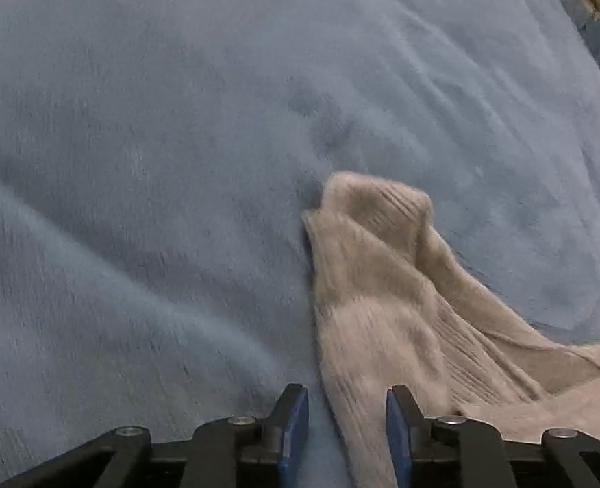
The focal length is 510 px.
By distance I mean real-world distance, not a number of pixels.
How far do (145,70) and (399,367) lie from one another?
151mm

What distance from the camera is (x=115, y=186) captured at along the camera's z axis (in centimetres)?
15.6

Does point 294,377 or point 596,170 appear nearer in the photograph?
point 294,377

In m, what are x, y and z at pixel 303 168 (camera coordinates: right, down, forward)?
(0.001, -0.033, 0.223)

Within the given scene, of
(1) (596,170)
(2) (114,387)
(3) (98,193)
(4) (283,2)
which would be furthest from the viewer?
(1) (596,170)

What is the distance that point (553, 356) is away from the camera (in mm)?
245

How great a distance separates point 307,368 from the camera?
0.184 metres

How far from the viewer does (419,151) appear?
27.6 cm

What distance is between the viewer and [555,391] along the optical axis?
24.1 centimetres

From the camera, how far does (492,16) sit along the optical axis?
491 mm

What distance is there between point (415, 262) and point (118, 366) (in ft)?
0.468

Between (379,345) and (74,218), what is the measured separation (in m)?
0.121

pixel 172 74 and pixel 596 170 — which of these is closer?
pixel 172 74

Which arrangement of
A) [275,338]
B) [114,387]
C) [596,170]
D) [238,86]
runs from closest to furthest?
[114,387] → [275,338] → [238,86] → [596,170]

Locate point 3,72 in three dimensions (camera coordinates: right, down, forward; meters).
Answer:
(-0.098, -0.056, 0.139)

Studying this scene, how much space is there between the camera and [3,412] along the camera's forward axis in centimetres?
9.7

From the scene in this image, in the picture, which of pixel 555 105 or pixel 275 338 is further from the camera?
pixel 555 105

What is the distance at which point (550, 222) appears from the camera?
32.5cm

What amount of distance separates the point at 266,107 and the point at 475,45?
0.285 m

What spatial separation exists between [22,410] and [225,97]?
14.9 cm

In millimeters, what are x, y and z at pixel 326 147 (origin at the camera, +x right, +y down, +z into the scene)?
(12, -45, 237)

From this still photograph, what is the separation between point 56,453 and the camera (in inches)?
4.00

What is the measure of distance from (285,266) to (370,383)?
5.5 centimetres
